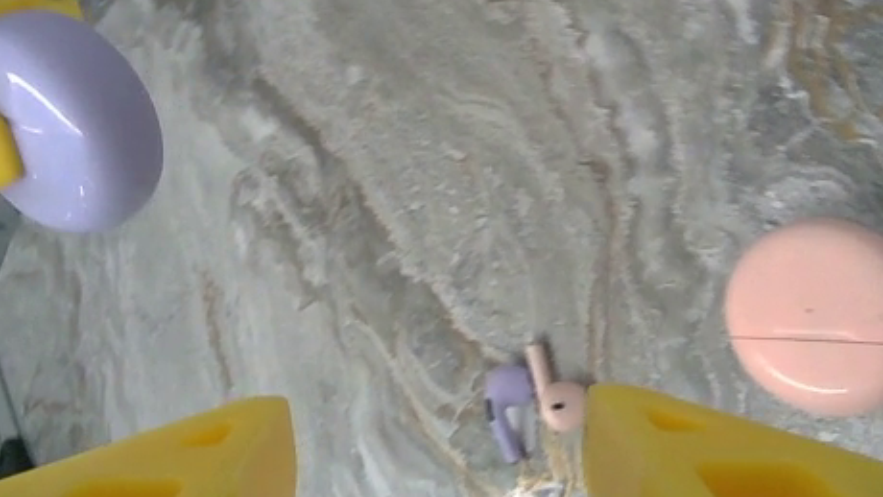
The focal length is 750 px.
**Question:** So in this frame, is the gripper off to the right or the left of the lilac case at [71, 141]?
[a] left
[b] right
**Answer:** b

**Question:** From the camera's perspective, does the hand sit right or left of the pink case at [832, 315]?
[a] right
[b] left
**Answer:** b

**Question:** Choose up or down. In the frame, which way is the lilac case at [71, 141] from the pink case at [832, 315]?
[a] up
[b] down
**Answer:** a

